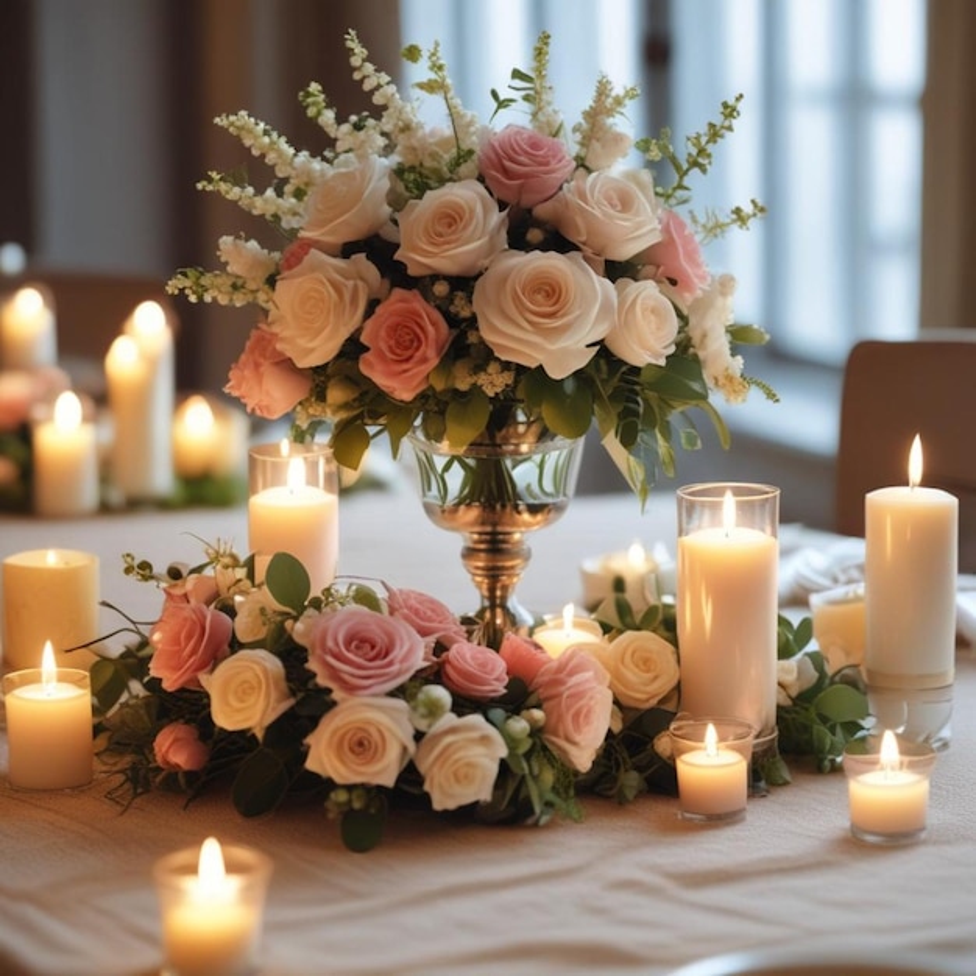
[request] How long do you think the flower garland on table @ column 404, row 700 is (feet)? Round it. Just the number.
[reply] 2
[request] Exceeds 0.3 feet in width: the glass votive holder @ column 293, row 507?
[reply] no
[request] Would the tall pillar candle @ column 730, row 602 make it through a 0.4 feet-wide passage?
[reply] yes
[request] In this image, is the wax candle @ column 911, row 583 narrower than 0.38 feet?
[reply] yes
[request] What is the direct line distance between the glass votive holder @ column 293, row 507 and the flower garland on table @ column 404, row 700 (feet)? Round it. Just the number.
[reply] 1
